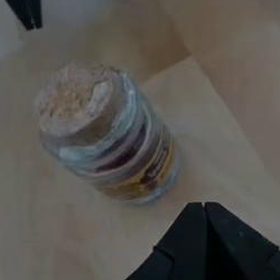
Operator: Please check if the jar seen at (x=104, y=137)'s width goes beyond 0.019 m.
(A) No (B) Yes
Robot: B
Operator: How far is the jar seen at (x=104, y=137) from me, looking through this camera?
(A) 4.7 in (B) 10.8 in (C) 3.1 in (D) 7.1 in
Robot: A
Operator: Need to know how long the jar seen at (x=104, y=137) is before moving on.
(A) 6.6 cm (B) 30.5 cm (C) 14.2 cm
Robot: A
